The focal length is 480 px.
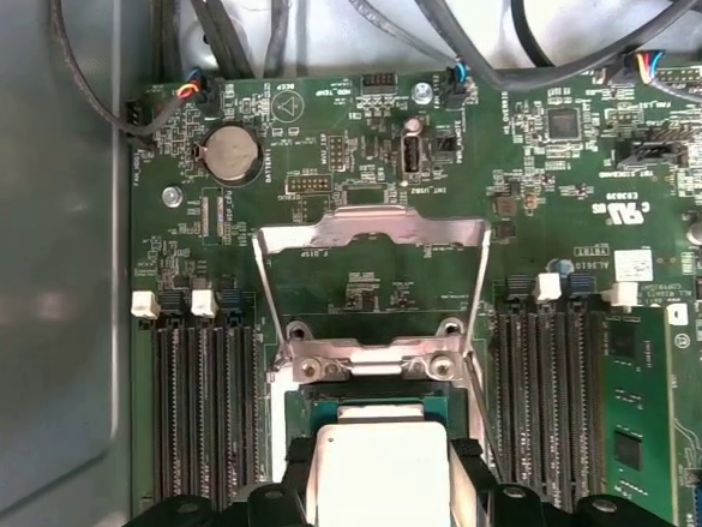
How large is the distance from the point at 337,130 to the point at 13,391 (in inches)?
5.11

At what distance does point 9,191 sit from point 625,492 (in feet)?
0.662

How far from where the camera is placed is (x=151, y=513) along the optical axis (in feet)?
0.330

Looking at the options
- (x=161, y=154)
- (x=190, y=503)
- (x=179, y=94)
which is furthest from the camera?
(x=161, y=154)

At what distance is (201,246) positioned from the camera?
177 mm

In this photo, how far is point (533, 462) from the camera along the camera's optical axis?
0.539 feet

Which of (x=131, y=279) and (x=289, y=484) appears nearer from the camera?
(x=289, y=484)

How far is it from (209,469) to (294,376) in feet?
0.153

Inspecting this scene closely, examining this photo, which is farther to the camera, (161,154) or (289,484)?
(161,154)

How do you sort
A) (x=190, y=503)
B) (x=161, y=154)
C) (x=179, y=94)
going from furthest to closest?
(x=161, y=154)
(x=179, y=94)
(x=190, y=503)

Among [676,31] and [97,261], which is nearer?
[97,261]

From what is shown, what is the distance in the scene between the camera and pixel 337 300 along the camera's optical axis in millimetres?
174

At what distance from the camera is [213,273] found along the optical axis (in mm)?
176

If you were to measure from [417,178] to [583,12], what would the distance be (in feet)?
0.326

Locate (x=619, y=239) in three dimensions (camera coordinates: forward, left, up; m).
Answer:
(0.171, -0.098, 0.009)

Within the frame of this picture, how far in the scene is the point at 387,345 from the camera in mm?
167

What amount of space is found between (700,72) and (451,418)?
156 millimetres

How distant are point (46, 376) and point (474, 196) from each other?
149 mm

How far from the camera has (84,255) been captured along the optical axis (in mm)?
155

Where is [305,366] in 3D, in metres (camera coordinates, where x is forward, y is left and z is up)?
(0.166, 0.016, -0.036)

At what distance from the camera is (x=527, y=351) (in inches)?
6.56

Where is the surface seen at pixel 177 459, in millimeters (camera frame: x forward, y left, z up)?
(170, 63, -71)

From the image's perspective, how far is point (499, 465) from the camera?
16.5 cm
